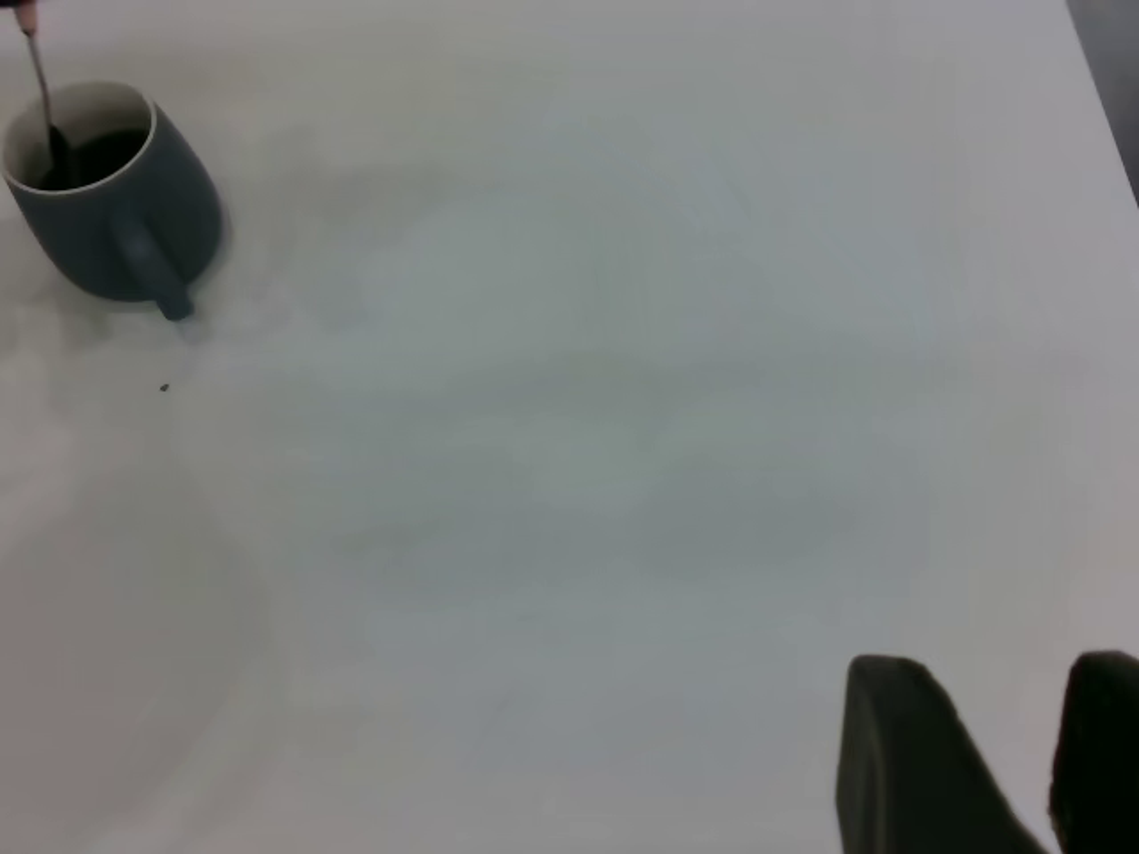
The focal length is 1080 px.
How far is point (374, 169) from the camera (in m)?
0.640
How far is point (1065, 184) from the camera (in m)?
0.615
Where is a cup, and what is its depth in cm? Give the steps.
Position in the image: (132, 235)
Edge pixels: (45, 252), (192, 154)
Size in pixels = √((192 − 45)² + (252 − 154)²) = 177 px
Real size ≈ 8.9 cm
Distance = focal length × real size ÷ size in pixels = 1080 × 8.9 ÷ 177 = 54.3 cm
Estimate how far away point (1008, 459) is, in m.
0.530
